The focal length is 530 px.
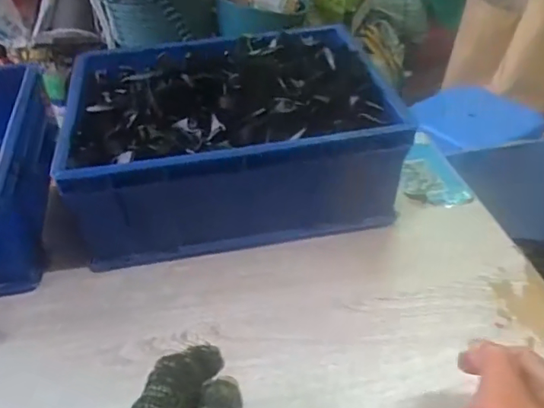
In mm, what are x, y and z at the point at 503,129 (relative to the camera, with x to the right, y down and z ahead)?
(570, -185, 1308)

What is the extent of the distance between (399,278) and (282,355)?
13.9 centimetres

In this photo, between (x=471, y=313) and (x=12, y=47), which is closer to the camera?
(x=471, y=313)

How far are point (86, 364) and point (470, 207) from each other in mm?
431

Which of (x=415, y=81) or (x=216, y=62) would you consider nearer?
(x=216, y=62)

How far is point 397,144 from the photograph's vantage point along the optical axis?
51.0cm

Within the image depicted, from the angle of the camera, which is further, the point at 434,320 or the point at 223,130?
the point at 223,130

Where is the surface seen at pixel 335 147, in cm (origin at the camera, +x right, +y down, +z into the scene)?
(6.2, -5.5, 51.2)

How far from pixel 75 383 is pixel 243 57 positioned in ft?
1.31

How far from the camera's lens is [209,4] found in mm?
1619

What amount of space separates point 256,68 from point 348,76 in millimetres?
110

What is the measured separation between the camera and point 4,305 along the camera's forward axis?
1.658ft

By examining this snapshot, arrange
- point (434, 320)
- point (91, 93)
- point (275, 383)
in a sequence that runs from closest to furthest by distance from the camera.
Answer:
point (275, 383) < point (434, 320) < point (91, 93)

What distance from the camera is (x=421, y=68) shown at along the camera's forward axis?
2.36 m

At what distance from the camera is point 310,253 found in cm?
55.3

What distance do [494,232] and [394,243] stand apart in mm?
109

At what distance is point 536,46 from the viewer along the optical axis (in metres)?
1.53

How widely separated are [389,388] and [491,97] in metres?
1.28

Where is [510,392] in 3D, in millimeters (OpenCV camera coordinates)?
(149, 117, 331)

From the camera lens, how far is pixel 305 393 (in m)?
0.43

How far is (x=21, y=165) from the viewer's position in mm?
512

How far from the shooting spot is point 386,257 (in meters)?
0.53

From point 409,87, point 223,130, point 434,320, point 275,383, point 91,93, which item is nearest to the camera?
point 275,383
